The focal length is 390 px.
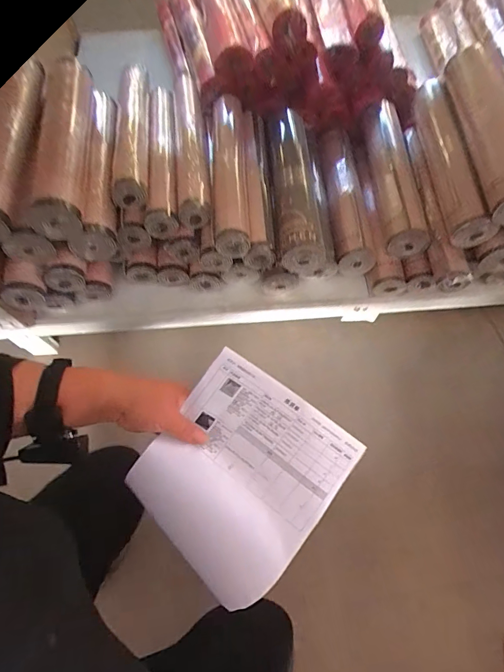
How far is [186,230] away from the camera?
1001 millimetres

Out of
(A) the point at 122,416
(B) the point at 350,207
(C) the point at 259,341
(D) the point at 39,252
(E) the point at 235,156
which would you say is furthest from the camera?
(C) the point at 259,341

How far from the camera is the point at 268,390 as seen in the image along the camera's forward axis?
46.3cm

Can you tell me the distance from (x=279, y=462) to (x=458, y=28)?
66.58 inches

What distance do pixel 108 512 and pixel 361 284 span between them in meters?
0.812

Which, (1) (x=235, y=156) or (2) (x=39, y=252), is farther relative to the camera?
(1) (x=235, y=156)

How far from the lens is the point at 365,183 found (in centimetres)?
111.3

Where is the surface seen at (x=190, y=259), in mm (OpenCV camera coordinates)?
(-166, -205, 1045)

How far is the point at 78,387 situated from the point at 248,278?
2.230 ft

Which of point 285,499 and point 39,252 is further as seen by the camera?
point 39,252

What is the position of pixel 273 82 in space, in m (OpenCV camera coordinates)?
(0.062, -0.732, 1.123)

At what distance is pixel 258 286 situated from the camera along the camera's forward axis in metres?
1.058

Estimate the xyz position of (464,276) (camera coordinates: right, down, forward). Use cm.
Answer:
(51.4, -14.4, 93.9)

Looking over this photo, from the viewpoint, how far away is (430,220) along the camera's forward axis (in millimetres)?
1017

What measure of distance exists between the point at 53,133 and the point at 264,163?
20.66 inches

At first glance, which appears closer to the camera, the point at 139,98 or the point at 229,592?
the point at 229,592

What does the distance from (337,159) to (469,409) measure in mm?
829

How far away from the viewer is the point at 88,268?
3.204 feet

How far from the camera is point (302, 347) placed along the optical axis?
1.250 metres

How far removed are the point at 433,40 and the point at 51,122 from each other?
127.8 centimetres

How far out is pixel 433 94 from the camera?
105.4 cm

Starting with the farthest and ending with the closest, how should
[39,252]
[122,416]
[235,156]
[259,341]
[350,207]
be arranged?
[259,341]
[350,207]
[235,156]
[39,252]
[122,416]

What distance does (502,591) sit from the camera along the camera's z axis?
0.947 m
